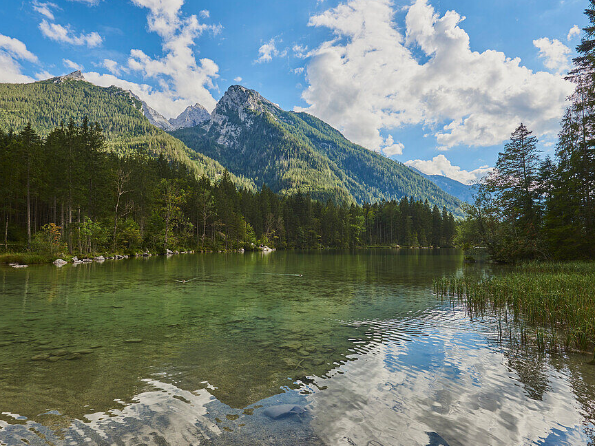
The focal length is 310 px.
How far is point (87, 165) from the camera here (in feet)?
158

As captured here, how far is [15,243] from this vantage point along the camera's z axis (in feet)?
152

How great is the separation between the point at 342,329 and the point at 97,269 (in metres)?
31.5

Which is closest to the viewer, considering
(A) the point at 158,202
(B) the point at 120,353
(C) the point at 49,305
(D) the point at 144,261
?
(B) the point at 120,353

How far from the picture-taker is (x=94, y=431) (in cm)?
472

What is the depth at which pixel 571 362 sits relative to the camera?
8.93 meters

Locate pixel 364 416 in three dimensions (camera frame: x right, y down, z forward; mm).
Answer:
(1165, 3442, 5647)

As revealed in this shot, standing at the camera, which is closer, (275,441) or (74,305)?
(275,441)

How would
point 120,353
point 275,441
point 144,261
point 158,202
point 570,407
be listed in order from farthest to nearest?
point 158,202
point 144,261
point 120,353
point 570,407
point 275,441

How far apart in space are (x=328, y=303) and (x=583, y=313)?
387 inches

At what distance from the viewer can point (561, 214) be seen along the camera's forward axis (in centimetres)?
3511

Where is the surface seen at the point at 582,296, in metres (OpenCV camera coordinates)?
(11.12, 2.87, 13.06)

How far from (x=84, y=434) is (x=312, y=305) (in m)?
12.5

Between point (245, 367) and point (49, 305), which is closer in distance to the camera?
point (245, 367)

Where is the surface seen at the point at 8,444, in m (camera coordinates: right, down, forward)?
(-4.17, 3.20, 4.22)

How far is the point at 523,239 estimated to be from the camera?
39.2 metres

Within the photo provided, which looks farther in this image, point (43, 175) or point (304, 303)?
point (43, 175)

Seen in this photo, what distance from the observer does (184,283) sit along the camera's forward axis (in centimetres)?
2347

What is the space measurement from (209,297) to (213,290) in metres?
3.02

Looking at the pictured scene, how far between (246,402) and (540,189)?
5000cm

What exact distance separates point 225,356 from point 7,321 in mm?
9777

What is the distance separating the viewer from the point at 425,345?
10.1 meters

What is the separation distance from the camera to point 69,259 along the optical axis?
3966 cm
